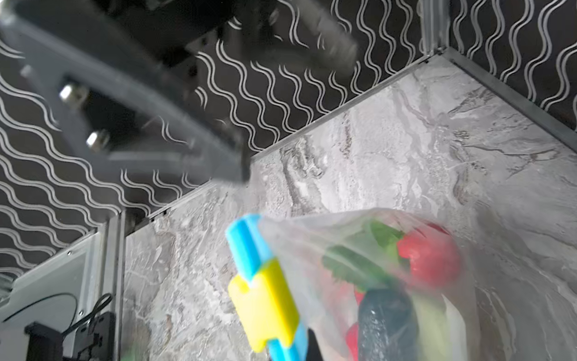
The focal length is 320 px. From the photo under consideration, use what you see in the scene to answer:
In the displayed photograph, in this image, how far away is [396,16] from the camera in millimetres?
582

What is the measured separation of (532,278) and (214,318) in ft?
1.342

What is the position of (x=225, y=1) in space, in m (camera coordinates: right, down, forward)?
(-0.034, -0.092, 0.170)

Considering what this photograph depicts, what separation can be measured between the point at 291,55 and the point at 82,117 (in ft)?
0.341

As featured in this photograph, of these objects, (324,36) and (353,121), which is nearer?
(324,36)

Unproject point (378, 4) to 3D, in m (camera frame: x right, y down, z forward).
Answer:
(0.163, -0.300, 0.555)

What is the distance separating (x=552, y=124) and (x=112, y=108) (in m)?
0.555

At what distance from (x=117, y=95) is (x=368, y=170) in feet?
1.469

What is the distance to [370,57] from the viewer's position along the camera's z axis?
2.047 ft

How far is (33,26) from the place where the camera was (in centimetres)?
9.2

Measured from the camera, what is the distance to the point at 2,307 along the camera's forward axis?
2.164 feet

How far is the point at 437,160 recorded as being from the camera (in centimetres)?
47.0

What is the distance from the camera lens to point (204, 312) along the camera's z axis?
1.589ft

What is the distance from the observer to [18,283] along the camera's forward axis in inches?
26.84

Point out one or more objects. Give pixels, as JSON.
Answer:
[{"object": "blue zipper", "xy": [245, 246]}, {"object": "dark cucumber", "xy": [386, 358]}, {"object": "yellow slider", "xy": [265, 309]}]

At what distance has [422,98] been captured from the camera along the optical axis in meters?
0.543

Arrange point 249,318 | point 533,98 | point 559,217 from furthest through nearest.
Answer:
point 533,98
point 559,217
point 249,318

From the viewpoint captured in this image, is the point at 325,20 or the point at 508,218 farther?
the point at 508,218
